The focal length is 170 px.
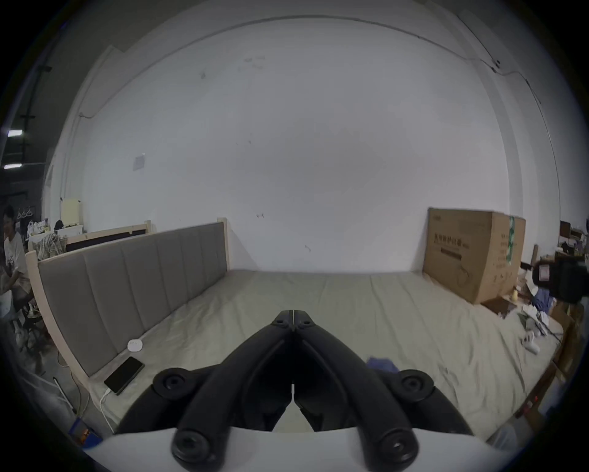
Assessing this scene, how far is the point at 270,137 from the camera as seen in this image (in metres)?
1.10

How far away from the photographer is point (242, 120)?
3.605 feet

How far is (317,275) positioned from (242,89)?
5.156ft

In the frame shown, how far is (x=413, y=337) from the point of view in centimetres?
45.6

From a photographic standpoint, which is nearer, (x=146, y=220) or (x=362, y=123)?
(x=362, y=123)

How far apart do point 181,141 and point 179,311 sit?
1.36 metres

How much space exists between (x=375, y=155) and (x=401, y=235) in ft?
1.99

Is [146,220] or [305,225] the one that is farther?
[146,220]

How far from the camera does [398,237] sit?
1127mm

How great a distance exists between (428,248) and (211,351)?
57.28 inches

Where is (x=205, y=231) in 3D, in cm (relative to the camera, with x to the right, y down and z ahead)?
(-51.6, -2.8, 92.4)

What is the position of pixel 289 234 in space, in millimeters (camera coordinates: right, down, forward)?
(-36, -15, 1196)

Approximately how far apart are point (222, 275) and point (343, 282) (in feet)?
2.61

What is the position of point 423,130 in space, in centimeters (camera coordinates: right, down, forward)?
(102.4, -84.2, 96.6)

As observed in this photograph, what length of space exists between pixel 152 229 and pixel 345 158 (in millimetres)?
1780

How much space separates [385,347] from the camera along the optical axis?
44.0 cm

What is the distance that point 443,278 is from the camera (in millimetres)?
858

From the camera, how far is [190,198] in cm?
122.4

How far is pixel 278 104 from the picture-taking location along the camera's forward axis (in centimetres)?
105.9

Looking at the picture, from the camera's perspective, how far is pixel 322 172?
1.11 m
